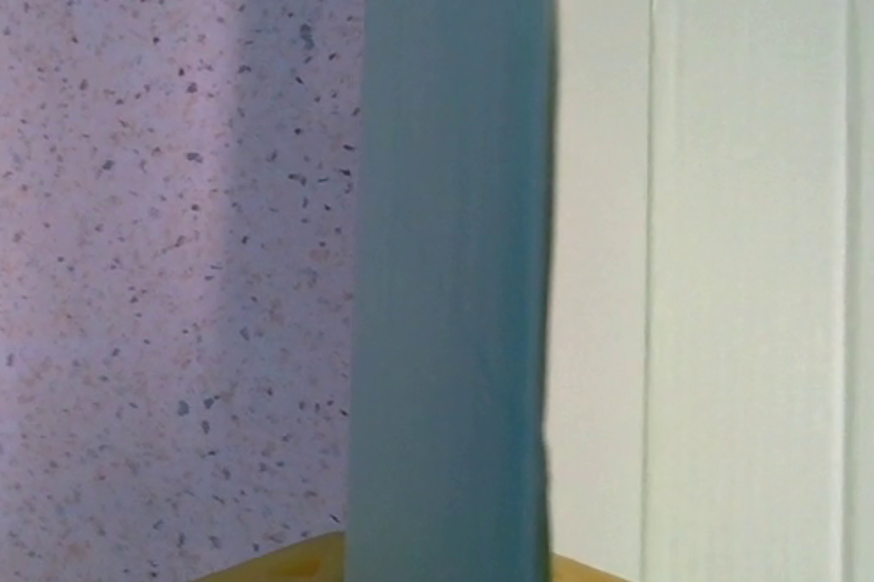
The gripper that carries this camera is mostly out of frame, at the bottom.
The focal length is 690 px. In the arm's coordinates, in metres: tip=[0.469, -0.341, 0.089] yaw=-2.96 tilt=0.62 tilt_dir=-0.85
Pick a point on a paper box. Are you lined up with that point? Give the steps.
Paper box: pixel (760, 357)
Where the gripper would land, going straight down: (525, 478)
Offset right in the image ≈ 0.051 m
Offset up in the image ≈ 0.029 m
Image right, in the arm's axes = (cos(yaw), sin(yaw)) = (cos(-2.96), sin(-2.96)) = (-0.984, -0.181)
Image up, in the arm's axes = (-sin(yaw), cos(yaw)) = (0.181, -0.984)
Move = offset right · image right + offset up · image up = 0.051 · (-0.984, -0.181) + 0.029 · (0.181, -0.984) = (-0.045, -0.038) m
Goal = tip + move = (0.469, -0.341) + (-0.045, -0.038) = (0.424, -0.379) m
Length of the move = √((-0.045)² + (-0.038)²) = 0.059 m
Lined up (within 0.02 m)? 0.059 ≥ 0.02, so no
